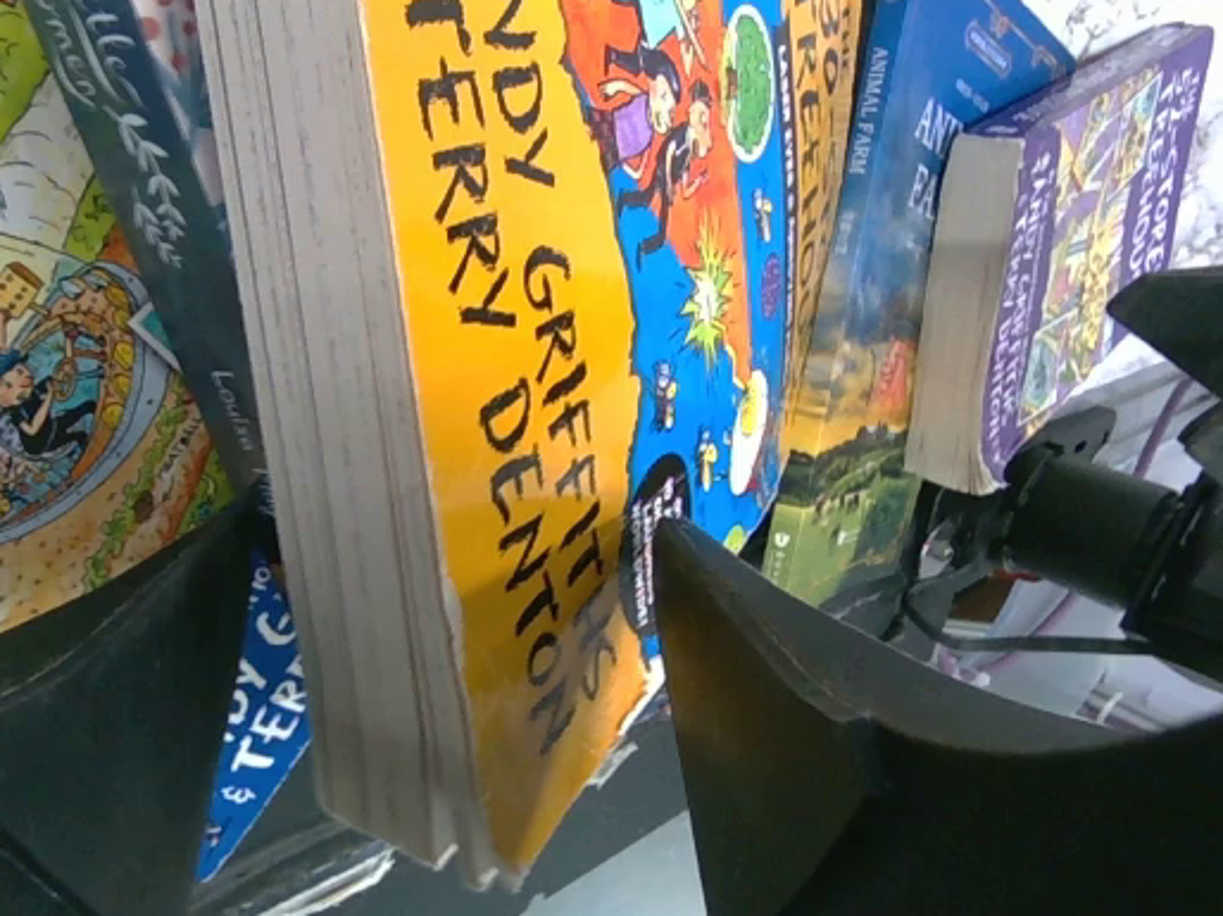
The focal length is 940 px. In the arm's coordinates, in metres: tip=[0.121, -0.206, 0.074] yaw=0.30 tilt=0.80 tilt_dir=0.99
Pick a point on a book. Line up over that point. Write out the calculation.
Book: pixel (1060, 205)
Going straight down, the gripper lands at: (451, 536)
Gap right in the picture ~ 0.282 m
Gap up in the picture ~ 0.018 m
Picture right, in the arm's axes = (cos(yaw), sin(yaw)) = (cos(0.30), sin(0.30)) = (0.955, 0.296)
Picture up, in the arm's axes = (-sin(yaw), cos(yaw)) = (-0.296, 0.955)
Move = gap right * picture right + gap up * picture up = 0.282 * (0.955, 0.296) + 0.018 * (-0.296, 0.955) = (0.264, 0.101) m
Goal = tip + move = (0.121, -0.206) + (0.264, 0.101) = (0.385, -0.105) m
Length of the move = sqrt(0.264**2 + 0.101**2) = 0.283 m
Already lined up (within 0.02 m)? 0.283 >= 0.02, so no
